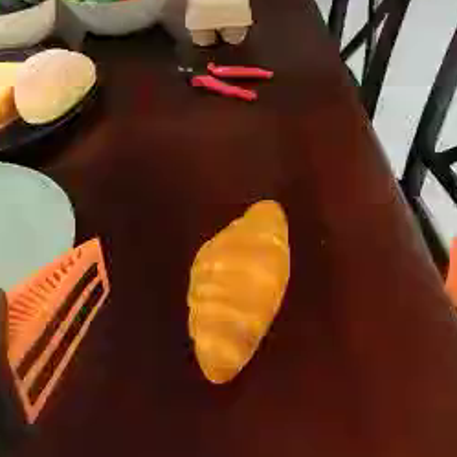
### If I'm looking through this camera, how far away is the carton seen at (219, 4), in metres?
Looking through the camera, the carton seen at (219, 4) is about 0.598 metres away.

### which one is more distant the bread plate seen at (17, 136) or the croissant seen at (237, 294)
Of the bread plate seen at (17, 136) and the croissant seen at (237, 294), the one with the larger depth is the bread plate.

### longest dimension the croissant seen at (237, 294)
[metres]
The maximum extent of the croissant seen at (237, 294) is roughly 0.106 metres.

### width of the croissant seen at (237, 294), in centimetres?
The croissant seen at (237, 294) is approximately 6.3 centimetres in width.

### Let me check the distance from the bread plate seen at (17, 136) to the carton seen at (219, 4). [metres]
distance from the bread plate seen at (17, 136) to the carton seen at (219, 4) is roughly 0.308 metres

